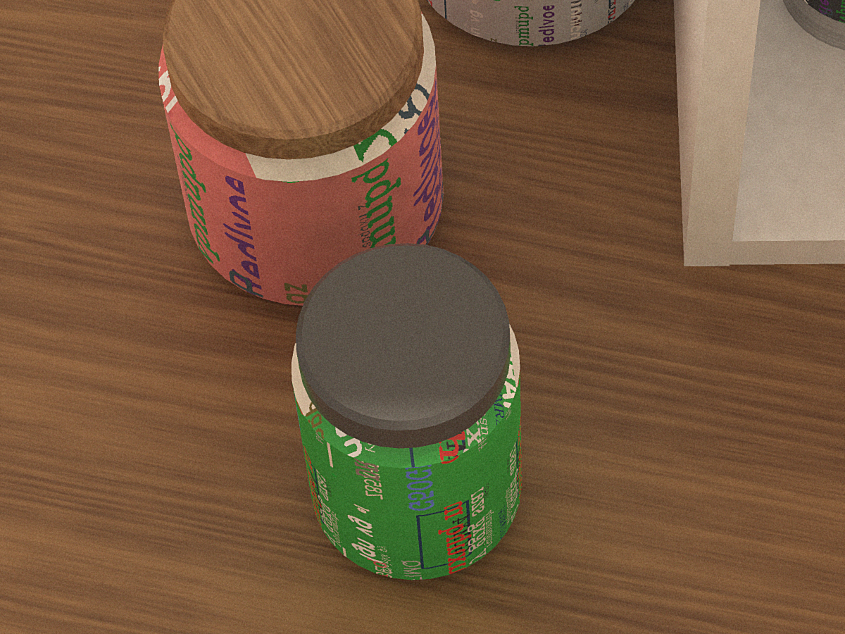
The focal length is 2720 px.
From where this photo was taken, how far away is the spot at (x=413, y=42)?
0.827 m
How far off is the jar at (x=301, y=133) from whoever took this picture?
0.813 m
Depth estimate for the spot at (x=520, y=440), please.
0.825 m
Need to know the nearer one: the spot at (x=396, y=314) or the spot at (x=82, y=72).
the spot at (x=396, y=314)
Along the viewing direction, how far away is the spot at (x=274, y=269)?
0.875 m
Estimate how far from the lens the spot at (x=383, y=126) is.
0.827 m
